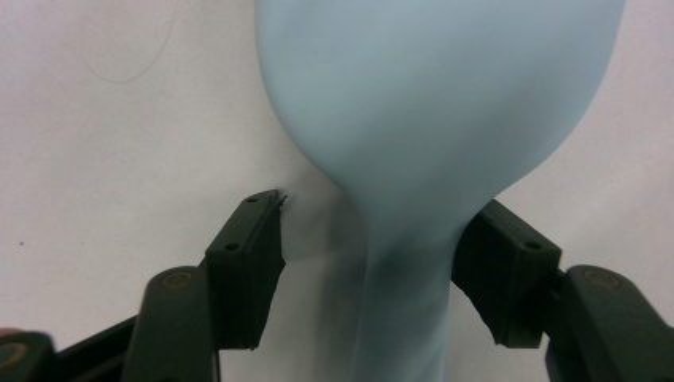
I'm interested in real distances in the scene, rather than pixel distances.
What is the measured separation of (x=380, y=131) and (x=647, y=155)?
0.102 metres

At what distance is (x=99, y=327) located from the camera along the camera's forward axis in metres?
0.113

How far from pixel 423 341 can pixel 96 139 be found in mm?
109

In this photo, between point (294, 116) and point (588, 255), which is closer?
point (294, 116)

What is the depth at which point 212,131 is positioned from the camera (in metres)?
0.104

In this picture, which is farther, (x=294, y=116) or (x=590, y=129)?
(x=590, y=129)

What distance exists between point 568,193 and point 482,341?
5.7 centimetres

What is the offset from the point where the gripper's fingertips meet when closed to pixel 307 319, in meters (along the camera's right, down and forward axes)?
(-0.019, 0.035, 0.001)

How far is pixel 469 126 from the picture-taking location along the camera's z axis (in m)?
0.060

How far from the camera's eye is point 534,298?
0.069 meters

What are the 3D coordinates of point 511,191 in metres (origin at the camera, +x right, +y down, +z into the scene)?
(0.055, 0.000, 0.109)

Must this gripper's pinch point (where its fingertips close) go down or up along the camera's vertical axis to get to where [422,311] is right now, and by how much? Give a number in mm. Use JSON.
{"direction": "down", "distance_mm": 21}

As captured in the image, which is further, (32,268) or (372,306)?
(32,268)

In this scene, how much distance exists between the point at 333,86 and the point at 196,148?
6.2 centimetres

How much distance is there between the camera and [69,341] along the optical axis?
0.371 ft

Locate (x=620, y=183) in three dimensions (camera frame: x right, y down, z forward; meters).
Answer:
(0.091, -0.002, 0.109)

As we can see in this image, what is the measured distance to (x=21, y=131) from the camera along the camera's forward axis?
10.2 centimetres

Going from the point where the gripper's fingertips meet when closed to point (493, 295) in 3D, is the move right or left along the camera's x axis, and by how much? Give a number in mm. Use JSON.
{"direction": "right", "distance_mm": 24}

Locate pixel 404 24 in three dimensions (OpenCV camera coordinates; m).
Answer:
(0.011, -0.026, 0.054)

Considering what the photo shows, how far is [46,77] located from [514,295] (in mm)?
135

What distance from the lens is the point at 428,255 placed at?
0.245ft

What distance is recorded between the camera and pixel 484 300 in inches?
3.05

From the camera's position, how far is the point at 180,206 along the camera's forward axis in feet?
0.351

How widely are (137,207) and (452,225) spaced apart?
0.093 meters

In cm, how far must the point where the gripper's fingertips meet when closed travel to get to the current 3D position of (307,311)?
3.7
